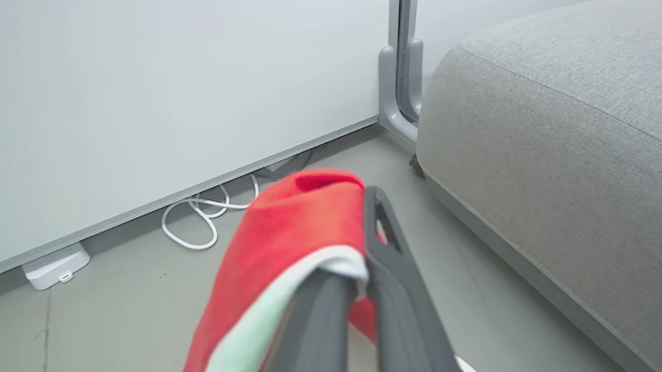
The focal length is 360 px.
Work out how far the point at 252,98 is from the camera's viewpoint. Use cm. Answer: approximately 66.8 centimetres
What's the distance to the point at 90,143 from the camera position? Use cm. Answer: approximately 58.1 centimetres
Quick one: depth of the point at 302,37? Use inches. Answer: approximately 25.4 inches
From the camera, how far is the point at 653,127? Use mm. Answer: approximately 299 millimetres
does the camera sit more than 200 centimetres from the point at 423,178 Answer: no
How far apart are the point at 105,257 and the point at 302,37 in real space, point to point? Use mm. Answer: approximately 544 millimetres
